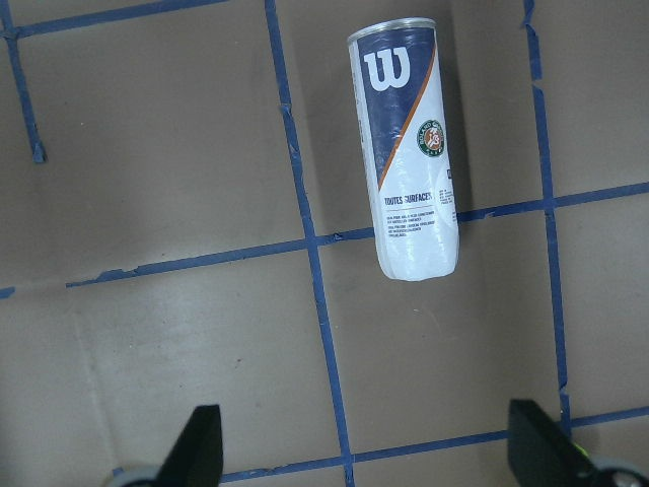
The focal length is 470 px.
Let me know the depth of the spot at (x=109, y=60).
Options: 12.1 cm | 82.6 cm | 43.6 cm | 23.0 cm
43.6 cm
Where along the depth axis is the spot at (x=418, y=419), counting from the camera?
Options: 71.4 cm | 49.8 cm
49.8 cm
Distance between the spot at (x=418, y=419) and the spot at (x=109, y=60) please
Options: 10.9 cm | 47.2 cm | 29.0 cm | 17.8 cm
47.2 cm
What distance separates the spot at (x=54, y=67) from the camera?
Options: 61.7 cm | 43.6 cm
43.6 cm
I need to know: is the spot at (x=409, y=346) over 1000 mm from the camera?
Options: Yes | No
No
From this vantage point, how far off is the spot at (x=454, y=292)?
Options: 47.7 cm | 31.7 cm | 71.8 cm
47.7 cm
